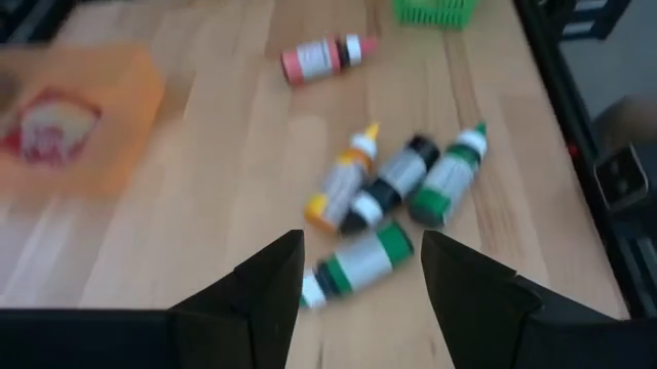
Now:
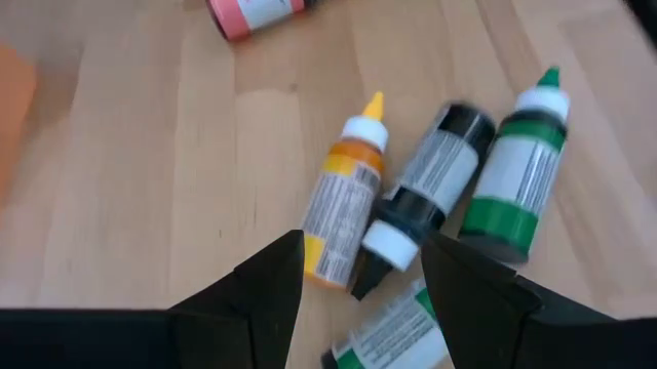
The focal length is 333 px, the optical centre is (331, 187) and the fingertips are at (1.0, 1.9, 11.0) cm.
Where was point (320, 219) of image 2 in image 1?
[328, 188]
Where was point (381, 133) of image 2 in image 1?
[373, 145]
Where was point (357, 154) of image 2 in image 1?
[356, 155]
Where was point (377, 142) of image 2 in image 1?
[369, 150]
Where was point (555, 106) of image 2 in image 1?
[477, 143]
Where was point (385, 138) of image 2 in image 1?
[375, 148]
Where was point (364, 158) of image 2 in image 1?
[360, 159]
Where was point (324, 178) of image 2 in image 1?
[335, 167]
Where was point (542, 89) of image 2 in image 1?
[471, 133]
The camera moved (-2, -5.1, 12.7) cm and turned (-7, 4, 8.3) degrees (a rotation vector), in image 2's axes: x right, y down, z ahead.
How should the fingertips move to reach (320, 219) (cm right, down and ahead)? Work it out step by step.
In image 1: (328, 188)
Lens distortion: small
Corrected for the turn = (328, 188) rotated by (7, -4, -8.3) degrees = (302, 149)
Disparity in y = 149 - 219 = -70 px
Pixels from centre = 149 - 187 = -38 px
Depth = (focal length · move down - pixels from centre · move ahead) / disparity = (333 · (-5.1) - (-38) · 12.7) / (-70) = (-1698.3 - (-482.6)) / (-70) = -1215.7 / (-70) = 17.4 cm
Right of the camera = (x - centre x) · depth / focal length = (320 - 331) · 17.4 / 333 = -0.6 cm
Down from the camera = (y - centre y) · depth / focal length = (219 - 187) · 17.4 / 333 = 1.7 cm
Offset = (right, down, depth) - fingertips = (-0.6, 1.7, 17.4) - (1.0, 1.9, 11.0) = (-1.6, -0.2, 6.4) cm
If I closed now, would that point be between the fingertips? no
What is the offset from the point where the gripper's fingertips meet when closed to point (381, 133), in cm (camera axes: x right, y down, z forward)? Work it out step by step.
In image 1: (373, 145)
Lens distortion: small
Corrected for the turn = (373, 145) rotated by (7, -4, -8.3) degrees = (341, 99)
Disparity in x = 341 - 381 = -40 px
Pixels from centre = 341 - 331 = 10 px
Depth = (focal length · move right - pixels from centre · move ahead) / disparity = (333 · (-2) - 10 · 12.7) / (-40) = (-666 - 127) / (-40) = -793 / (-40) = 19.8 cm
Right of the camera = (x - centre x) · depth / focal length = (381 - 331) · 19.8 / 333 = 3.0 cm
Down from the camera = (y - centre y) · depth / focal length = (133 - 187) · 19.8 / 333 = -3.2 cm
Offset = (right, down, depth) - fingertips = (3.0, -3.2, 19.8) - (1.0, 1.9, 11.0) = (2.0, -5.1, 8.8) cm
If I closed now, would that point be between the fingertips? no
